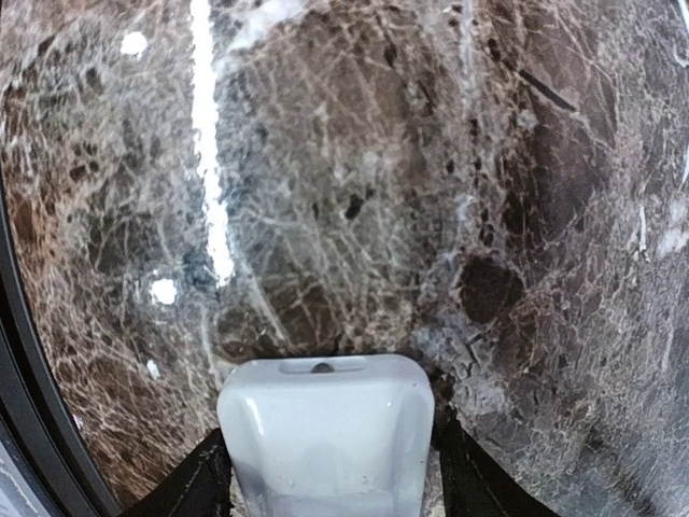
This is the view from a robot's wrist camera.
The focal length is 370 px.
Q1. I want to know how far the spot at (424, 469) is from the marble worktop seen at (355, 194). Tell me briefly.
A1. About 67 mm apart.

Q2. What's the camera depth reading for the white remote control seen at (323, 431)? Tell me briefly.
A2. Roughly 71 mm.

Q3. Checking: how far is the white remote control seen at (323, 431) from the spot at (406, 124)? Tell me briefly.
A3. Just about 66 mm.

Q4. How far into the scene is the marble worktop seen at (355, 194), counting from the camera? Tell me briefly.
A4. 76 mm.

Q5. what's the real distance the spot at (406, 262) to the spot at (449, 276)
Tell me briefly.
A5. Around 11 mm.

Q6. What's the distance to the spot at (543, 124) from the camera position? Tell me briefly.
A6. It's about 71 mm away.

